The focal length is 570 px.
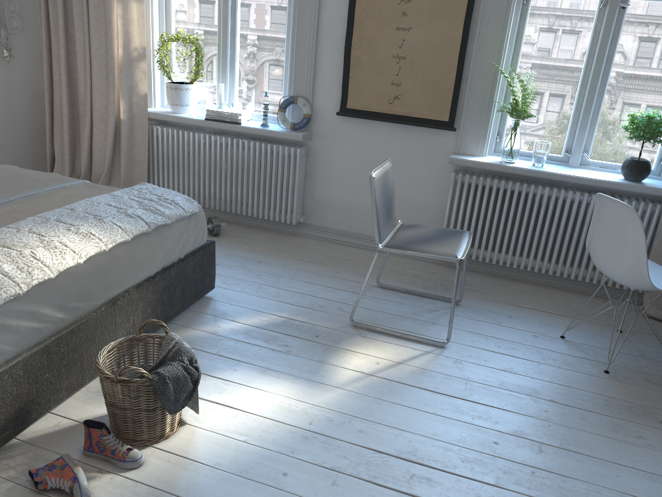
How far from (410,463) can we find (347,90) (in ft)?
8.17

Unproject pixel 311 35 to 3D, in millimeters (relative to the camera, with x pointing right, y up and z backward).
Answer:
(-127, 1444, -3701)

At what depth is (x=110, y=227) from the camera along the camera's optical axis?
2336mm

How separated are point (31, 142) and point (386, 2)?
2.96 meters

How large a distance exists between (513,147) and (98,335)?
2.52 meters

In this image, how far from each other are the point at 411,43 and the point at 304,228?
1.45 meters

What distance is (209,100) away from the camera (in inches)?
167

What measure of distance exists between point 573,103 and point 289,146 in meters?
1.81

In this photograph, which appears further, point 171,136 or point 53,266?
point 171,136

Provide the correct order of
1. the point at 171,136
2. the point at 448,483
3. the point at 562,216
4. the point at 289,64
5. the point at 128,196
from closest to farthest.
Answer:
the point at 448,483 → the point at 128,196 → the point at 562,216 → the point at 289,64 → the point at 171,136

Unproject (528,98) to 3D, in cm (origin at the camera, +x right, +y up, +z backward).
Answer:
(113, 92, -329)

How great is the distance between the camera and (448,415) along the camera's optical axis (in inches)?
91.8

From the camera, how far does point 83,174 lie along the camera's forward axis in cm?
428

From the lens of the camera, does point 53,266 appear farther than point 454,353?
No

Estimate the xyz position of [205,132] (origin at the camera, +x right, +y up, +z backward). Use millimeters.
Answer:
(-894, 895, -4074)

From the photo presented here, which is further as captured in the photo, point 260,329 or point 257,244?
point 257,244

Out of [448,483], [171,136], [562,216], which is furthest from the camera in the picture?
[171,136]

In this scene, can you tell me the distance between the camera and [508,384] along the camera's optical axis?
8.49ft

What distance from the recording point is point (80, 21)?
3.96 metres

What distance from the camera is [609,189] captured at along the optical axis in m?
3.45

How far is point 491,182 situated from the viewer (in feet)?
11.7

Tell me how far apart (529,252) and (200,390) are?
236 centimetres

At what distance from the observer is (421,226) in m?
3.15
